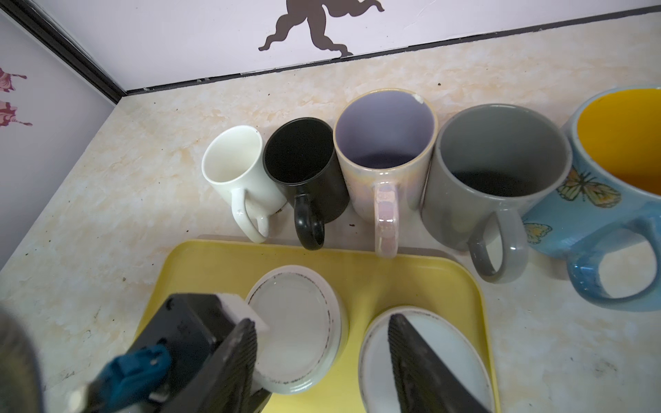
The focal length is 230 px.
Which way, right or left, should a helper shove the white mug at (x=232, y=168), as seen by the camera, so the gap between it and the gripper grows? Left.
If you push the white mug at (x=232, y=168) sideways from its right side, as seen from the camera, does it move away from the gripper or toward the gripper? Away from the gripper.
